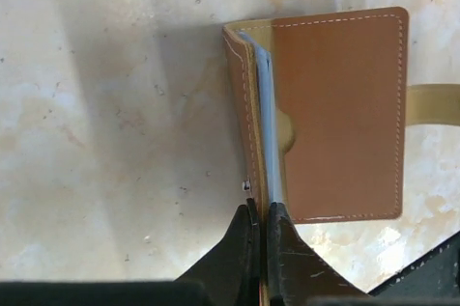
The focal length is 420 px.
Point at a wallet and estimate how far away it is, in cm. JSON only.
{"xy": [327, 60], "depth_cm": 18.5}
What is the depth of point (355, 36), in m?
0.180
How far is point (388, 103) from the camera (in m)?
0.191
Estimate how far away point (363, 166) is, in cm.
20.3
